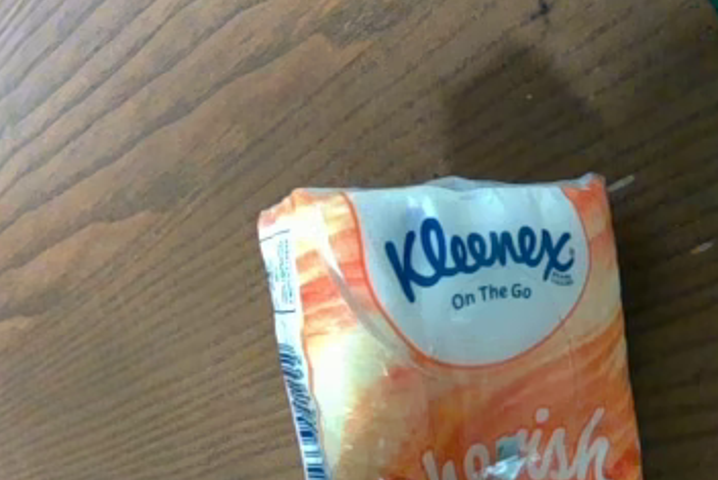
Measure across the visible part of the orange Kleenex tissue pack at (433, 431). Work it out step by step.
Real size ≈ 5.0 cm
Edge pixels: (303, 447), (633, 407)
Size in the image = √((633 − 303)² + (447 − 407)²) = 332 px
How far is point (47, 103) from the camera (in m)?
0.223
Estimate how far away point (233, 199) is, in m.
0.173
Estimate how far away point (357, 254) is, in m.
0.084
